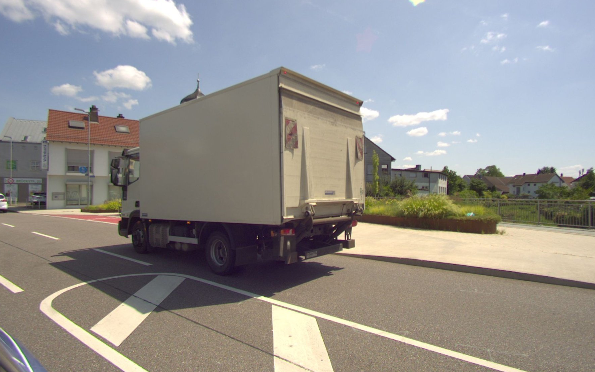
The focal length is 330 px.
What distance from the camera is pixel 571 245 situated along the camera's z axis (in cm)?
908

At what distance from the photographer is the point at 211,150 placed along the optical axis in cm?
562

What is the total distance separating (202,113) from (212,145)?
0.63 metres

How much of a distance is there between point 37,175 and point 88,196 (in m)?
22.5

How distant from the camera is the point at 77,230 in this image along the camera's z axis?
12.8 metres

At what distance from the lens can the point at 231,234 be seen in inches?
240

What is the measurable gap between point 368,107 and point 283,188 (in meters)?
1.80

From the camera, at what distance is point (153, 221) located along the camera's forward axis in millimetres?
7537

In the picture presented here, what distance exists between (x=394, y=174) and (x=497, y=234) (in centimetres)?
739

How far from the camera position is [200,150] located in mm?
5844

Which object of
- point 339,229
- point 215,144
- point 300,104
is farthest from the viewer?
point 215,144

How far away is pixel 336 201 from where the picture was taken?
436 cm

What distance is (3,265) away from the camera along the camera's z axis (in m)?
6.48

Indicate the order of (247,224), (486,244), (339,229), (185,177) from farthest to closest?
(486,244), (185,177), (247,224), (339,229)

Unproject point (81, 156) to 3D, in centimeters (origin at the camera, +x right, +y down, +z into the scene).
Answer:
(-2007, -270, 3028)

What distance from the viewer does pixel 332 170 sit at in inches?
169

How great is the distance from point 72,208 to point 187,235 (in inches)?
1192

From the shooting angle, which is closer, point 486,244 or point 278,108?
point 278,108

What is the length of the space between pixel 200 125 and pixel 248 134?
1256 mm

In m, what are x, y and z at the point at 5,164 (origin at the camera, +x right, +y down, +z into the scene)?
(-40.19, -2.94, 44.48)

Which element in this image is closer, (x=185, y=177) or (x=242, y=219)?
(x=242, y=219)

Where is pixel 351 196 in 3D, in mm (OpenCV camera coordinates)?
(713, 140, 4478)

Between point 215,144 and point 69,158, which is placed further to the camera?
point 69,158
